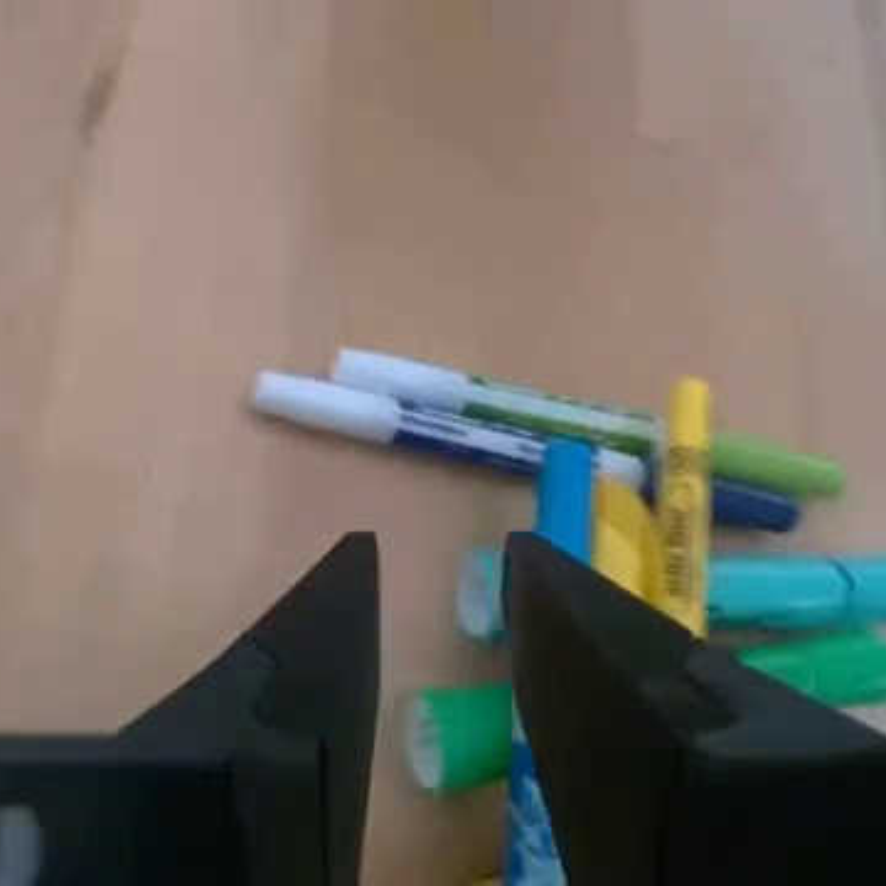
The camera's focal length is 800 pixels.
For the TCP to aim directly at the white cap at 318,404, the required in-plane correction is 2 centimeters to the left and 1 centimeter up.
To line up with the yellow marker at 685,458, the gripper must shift right.
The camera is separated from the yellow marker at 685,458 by 17 centimeters.
